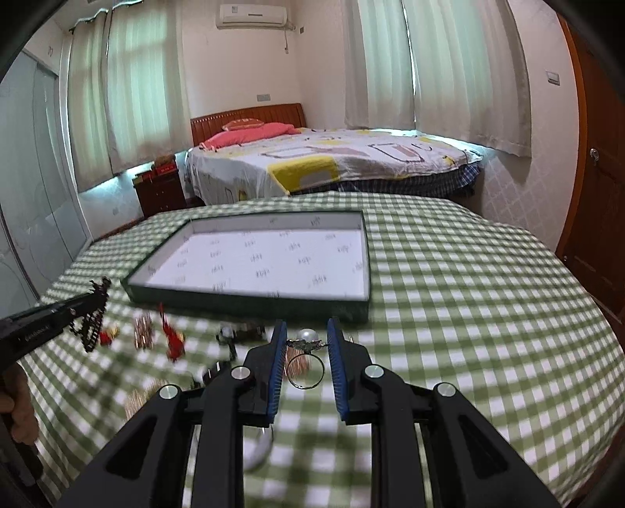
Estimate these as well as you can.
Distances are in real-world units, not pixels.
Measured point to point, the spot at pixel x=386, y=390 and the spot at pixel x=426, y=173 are 110.9 cm apart.
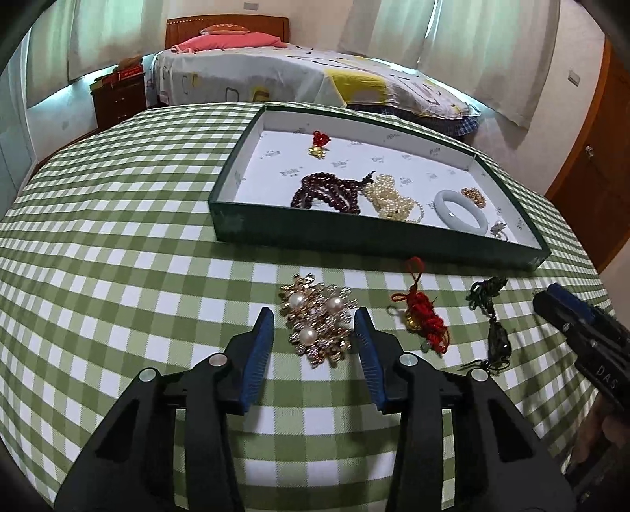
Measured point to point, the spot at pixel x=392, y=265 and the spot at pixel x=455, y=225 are 9.6 cm apart.
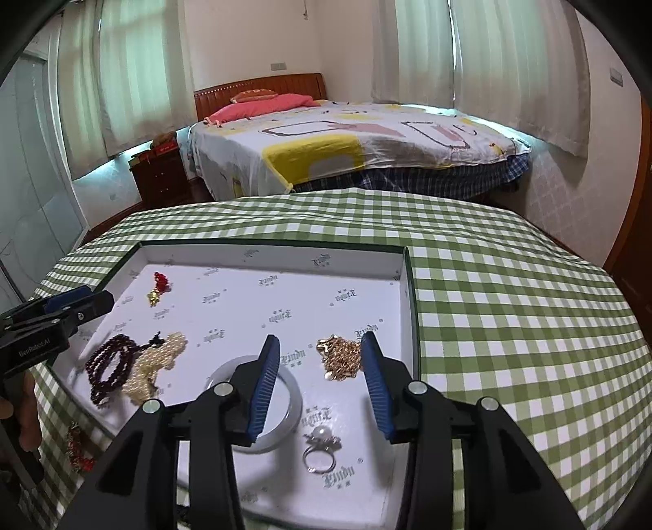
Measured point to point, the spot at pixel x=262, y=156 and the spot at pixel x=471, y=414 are 48.0 cm apart.
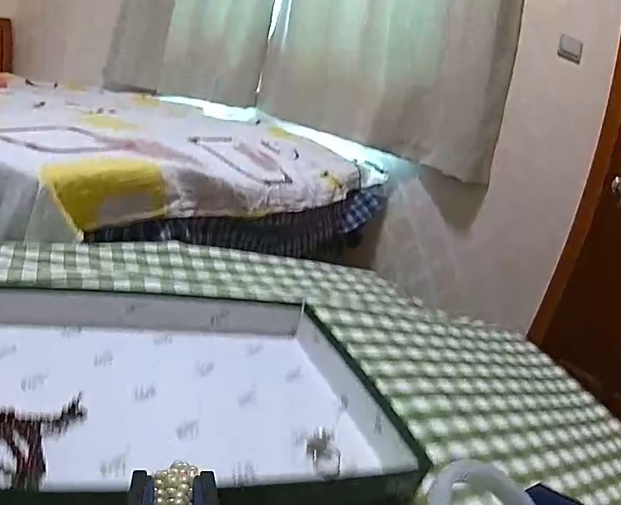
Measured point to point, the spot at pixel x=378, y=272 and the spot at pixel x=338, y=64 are 78.9 cm apart.
